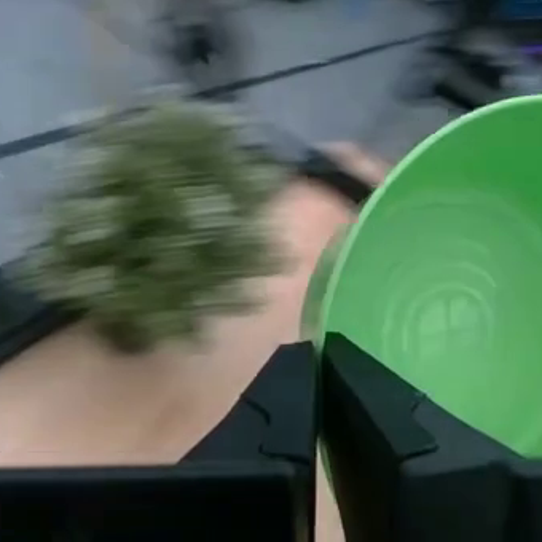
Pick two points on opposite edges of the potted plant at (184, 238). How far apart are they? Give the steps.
True size ~ 13.9 cm
Edge pixels: (72, 167), (248, 279)
Size in pixels = sqrt((248 - 72)**2 + (279 - 167)**2) = 209 px
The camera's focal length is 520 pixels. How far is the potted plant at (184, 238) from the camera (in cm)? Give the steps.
Distance = focal length * true size / size in pixels = 520 * 13.9 / 209 = 34.6 cm
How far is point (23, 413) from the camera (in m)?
0.42
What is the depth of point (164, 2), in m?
3.16
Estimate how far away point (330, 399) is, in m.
0.09
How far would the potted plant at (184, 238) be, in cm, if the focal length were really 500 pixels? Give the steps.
Distance = focal length * true size / size in pixels = 500 * 13.9 / 209 = 33.3 cm
